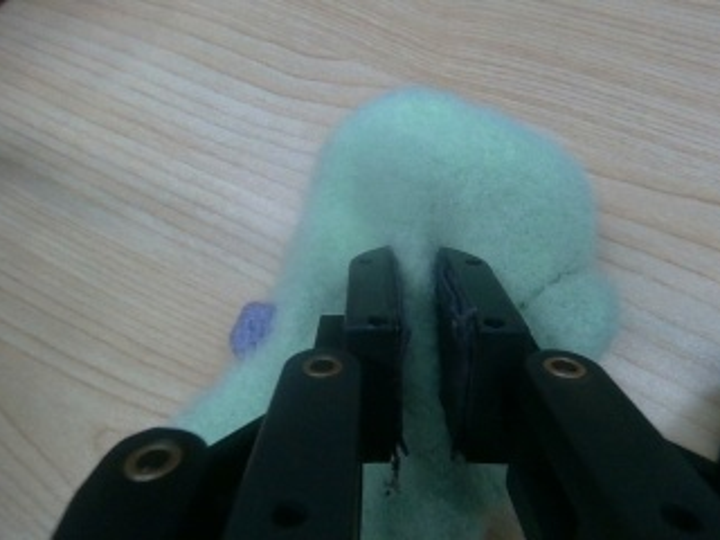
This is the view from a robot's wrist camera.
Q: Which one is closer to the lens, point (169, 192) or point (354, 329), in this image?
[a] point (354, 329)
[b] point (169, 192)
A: a
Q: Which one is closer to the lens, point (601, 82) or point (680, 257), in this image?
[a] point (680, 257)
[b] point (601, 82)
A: a
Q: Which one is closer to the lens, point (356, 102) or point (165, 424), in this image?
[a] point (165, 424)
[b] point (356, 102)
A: a
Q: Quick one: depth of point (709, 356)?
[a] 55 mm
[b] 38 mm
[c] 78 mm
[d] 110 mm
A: d
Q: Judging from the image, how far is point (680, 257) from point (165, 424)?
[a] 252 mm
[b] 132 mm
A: b
